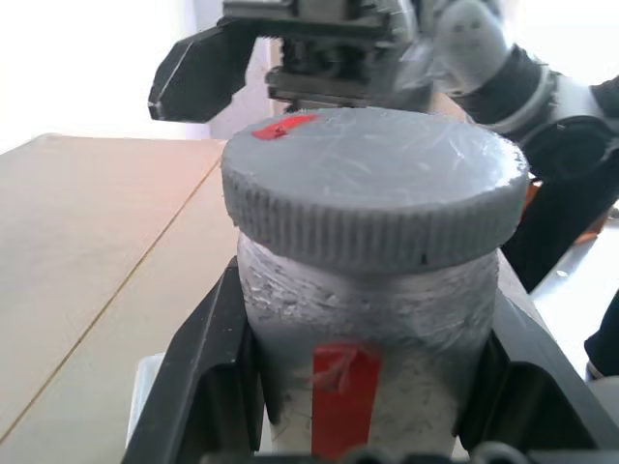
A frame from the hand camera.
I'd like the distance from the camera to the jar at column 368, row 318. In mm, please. 56 millimetres.
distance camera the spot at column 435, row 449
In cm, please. 7.1 centimetres.
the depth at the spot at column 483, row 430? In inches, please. 2.6 inches.
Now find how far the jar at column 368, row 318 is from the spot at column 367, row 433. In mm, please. 25 millimetres.
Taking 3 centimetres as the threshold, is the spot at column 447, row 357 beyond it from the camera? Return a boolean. True
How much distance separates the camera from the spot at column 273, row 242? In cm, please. 5.4 centimetres.
